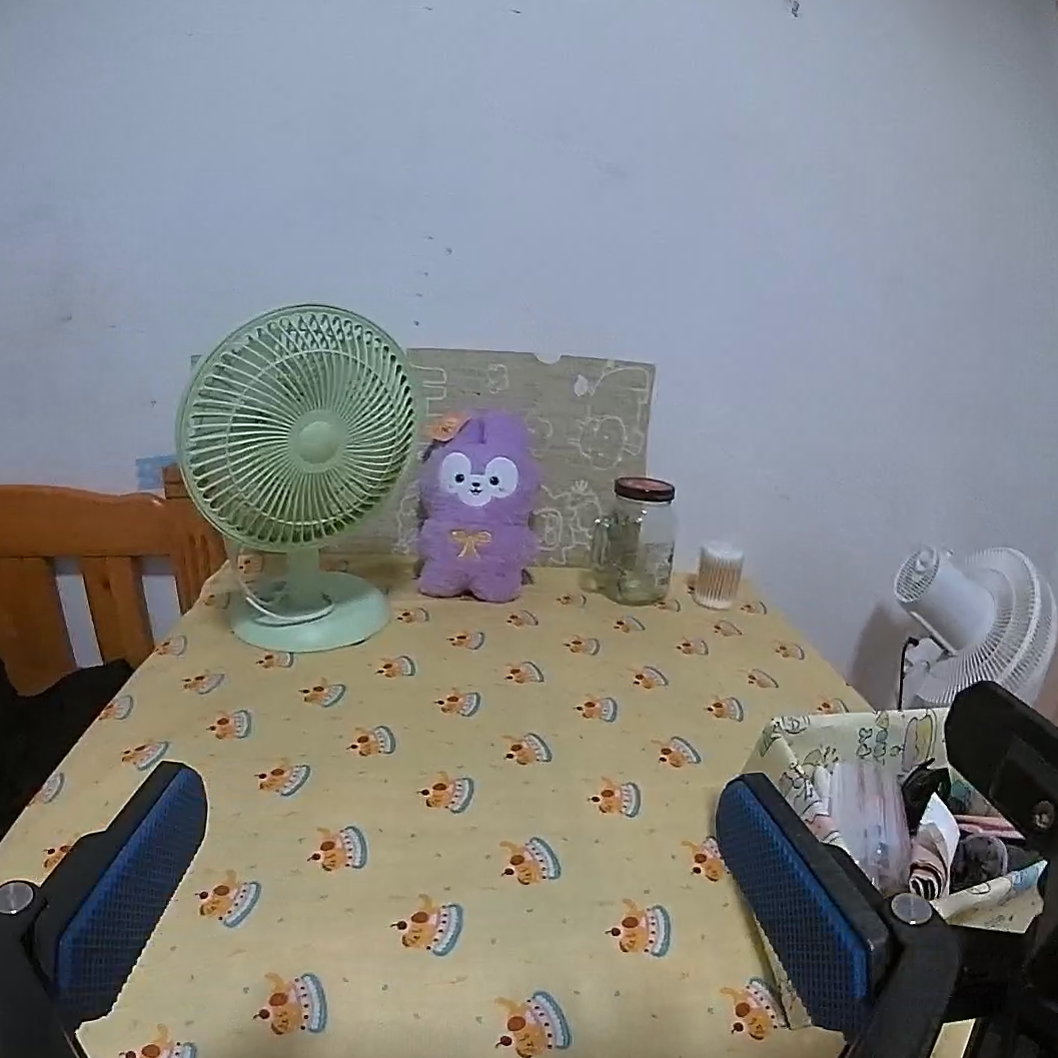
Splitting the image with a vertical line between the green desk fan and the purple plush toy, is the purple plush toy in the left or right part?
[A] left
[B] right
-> B
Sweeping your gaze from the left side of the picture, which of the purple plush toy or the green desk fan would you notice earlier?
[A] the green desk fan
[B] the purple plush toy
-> A
